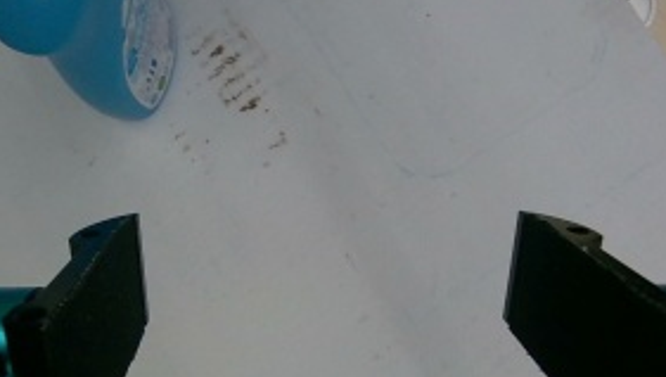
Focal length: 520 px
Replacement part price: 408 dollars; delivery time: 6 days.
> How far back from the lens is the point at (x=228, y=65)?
365 millimetres
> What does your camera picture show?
It shows a blue bottle at the edge of a stained, whitish surface, with two dark gripper jaws in the foreground.
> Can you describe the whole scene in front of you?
I'm looking at a pale, mostly bare surface with brown marks and faint lines on it. A blue plastic bottle with a label is partly in view at the top left, and two dark gripper jaws come in from the lower left and lower right. A small bit of a white object shows at the top right corner.
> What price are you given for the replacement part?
408 dollars
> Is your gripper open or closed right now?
My gripper is open.
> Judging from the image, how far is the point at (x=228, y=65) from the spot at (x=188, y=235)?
124 millimetres
